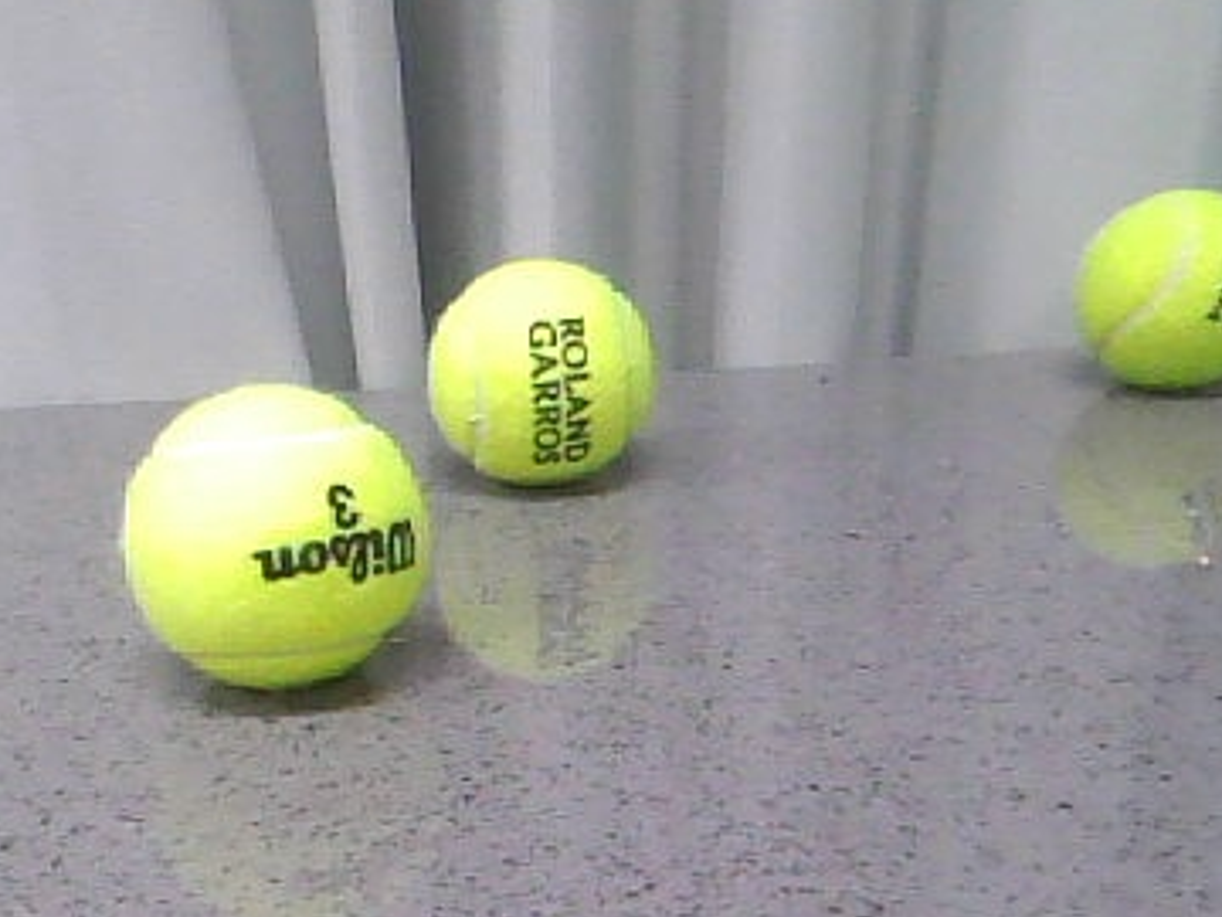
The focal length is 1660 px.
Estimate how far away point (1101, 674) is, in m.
0.369
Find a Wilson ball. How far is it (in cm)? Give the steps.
Pixel: (273, 531)
Edge pixels: (123, 536), (429, 536)
Size in pixels = 429 − 123 = 306 px
Actual size ≈ 6.7 cm
Distance = focal length × actual size / size in pixels = 1660 × 6.7 / 306 = 36.3 cm
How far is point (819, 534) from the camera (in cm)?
46.3
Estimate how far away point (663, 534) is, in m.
0.470
